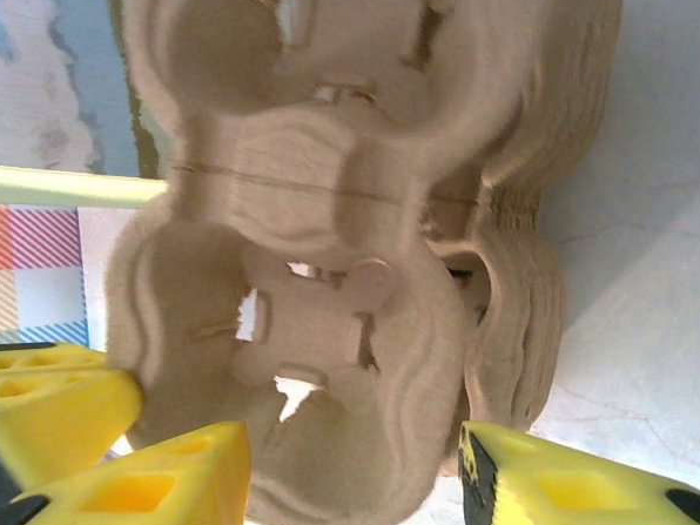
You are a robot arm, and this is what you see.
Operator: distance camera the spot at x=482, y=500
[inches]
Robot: 3.0 in.
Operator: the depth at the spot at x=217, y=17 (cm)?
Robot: 13.4 cm.
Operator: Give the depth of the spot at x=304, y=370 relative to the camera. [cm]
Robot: 17.1 cm.
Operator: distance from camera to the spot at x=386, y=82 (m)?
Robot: 0.146 m.
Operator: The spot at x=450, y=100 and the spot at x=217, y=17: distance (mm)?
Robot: 72 mm.
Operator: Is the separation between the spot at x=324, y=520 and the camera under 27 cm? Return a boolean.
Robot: True
